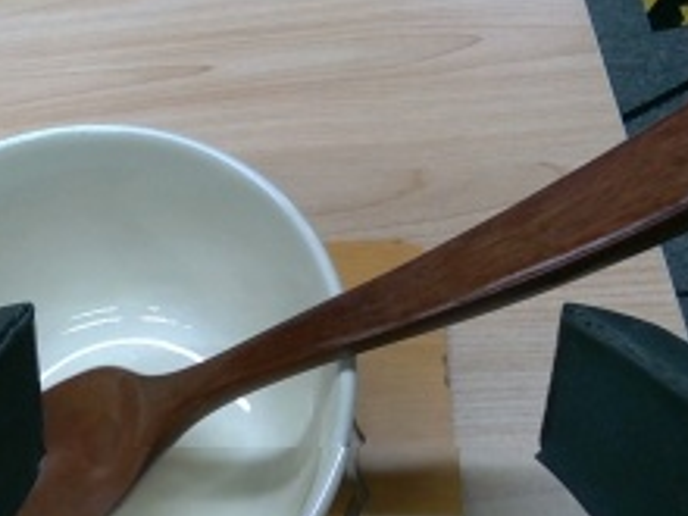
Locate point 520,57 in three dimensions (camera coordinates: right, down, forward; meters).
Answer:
(0.060, -0.069, 0.252)

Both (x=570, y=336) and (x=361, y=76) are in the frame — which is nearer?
(x=570, y=336)

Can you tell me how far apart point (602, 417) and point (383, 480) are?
0.310 feet

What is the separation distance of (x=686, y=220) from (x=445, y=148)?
0.16 metres

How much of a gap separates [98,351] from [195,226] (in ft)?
0.16

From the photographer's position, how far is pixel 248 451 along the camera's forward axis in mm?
170

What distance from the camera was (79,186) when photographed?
0.16m

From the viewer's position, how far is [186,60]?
26.1cm

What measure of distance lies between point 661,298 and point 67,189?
16.0 cm

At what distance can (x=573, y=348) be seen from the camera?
0.299ft

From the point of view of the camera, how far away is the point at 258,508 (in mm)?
161

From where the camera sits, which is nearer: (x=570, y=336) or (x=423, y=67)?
(x=570, y=336)

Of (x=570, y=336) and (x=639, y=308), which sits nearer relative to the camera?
(x=570, y=336)

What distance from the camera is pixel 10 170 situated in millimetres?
150

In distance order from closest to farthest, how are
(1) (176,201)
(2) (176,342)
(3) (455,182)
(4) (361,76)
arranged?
(1) (176,201) < (2) (176,342) < (3) (455,182) < (4) (361,76)

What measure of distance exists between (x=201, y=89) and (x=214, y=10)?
4.4cm

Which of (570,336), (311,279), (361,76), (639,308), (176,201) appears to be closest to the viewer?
(570,336)

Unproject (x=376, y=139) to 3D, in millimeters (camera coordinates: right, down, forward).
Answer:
(10, -40, 235)

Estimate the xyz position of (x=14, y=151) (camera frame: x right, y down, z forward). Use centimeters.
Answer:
(-7.6, -2.5, 14.8)

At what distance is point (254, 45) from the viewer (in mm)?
263

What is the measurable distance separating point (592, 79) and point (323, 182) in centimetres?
9.7

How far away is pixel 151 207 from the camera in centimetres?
15.9

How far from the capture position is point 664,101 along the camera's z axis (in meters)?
1.05
